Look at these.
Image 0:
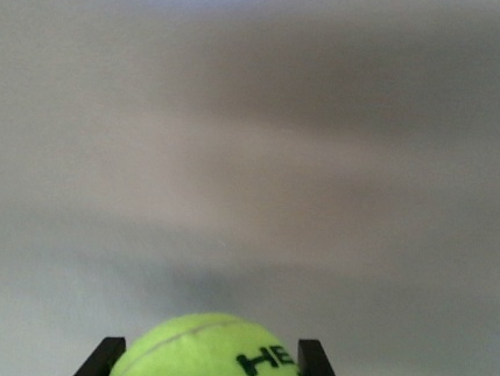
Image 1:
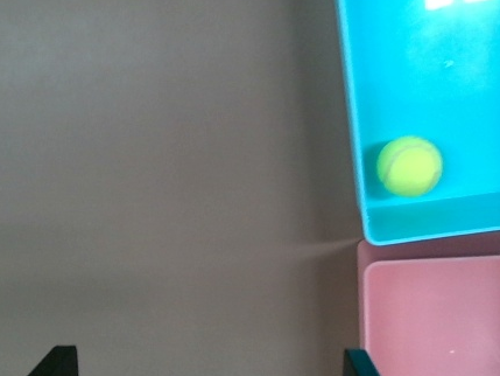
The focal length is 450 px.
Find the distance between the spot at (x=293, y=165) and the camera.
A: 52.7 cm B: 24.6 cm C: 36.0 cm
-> A: 52.7 cm
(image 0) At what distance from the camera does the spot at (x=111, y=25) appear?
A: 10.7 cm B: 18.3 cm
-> B: 18.3 cm
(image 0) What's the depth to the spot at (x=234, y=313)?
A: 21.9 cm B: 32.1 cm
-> A: 21.9 cm
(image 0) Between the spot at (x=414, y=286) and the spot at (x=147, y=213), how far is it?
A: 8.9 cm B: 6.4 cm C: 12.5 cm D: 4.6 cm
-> C: 12.5 cm
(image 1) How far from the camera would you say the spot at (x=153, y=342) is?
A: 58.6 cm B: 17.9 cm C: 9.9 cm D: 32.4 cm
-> A: 58.6 cm
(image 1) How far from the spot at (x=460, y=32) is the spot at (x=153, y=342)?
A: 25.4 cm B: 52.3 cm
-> B: 52.3 cm
